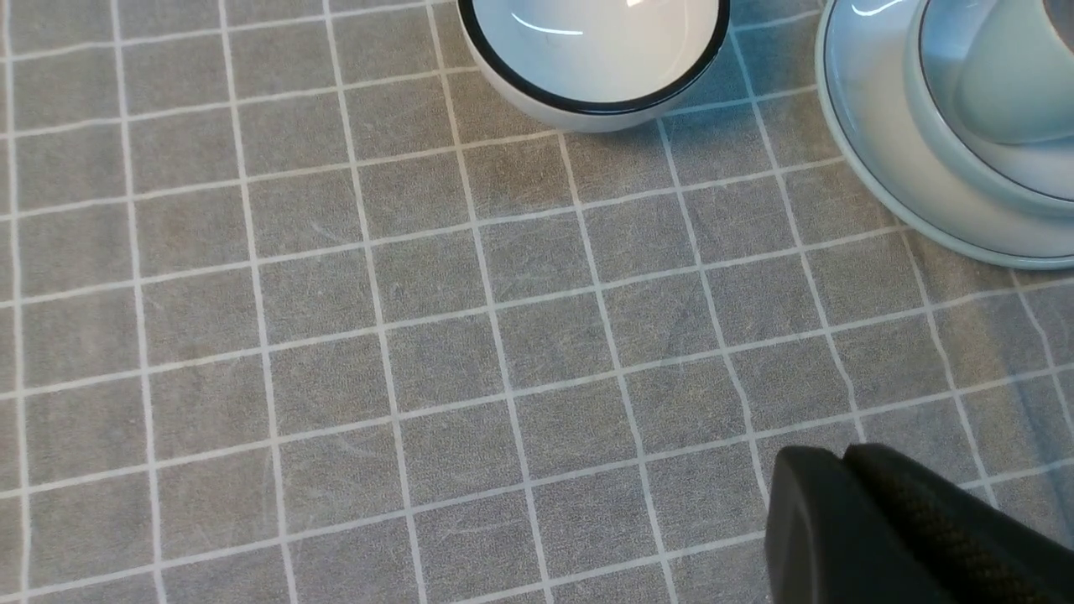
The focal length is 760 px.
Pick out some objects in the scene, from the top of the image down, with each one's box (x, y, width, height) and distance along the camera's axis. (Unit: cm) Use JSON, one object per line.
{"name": "white bowl", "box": [457, 0, 273, 133], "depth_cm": 33.8}
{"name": "light blue plate", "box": [815, 0, 259, 269], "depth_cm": 36.1}
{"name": "light blue cup", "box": [954, 0, 120, 144], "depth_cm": 31.8}

